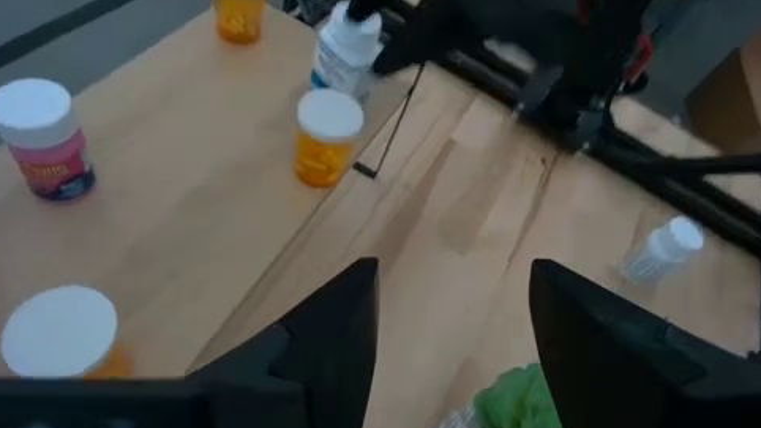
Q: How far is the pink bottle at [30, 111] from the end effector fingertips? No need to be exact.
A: Approx. 284 millimetres
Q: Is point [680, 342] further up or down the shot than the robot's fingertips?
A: Down
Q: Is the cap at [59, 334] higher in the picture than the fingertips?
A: No
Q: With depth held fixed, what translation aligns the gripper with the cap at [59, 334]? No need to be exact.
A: 172 millimetres left and 81 millimetres down
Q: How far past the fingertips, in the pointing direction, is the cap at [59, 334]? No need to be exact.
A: Approx. 97 millimetres
